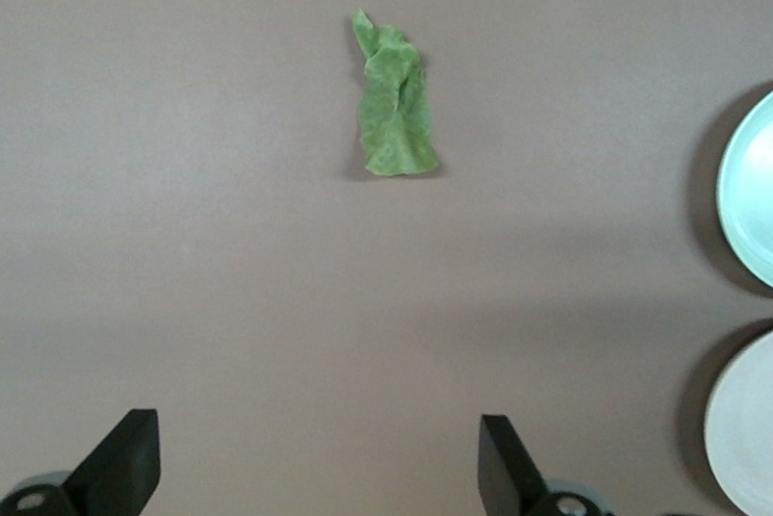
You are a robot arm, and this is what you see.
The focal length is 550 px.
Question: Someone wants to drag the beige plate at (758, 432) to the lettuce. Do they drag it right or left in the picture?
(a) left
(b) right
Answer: a

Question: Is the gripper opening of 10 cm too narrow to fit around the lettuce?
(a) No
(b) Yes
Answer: a

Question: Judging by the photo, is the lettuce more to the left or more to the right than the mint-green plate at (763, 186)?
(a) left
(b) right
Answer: a

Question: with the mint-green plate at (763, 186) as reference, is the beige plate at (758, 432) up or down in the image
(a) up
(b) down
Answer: b

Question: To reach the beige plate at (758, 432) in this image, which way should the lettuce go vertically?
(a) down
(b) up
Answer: a

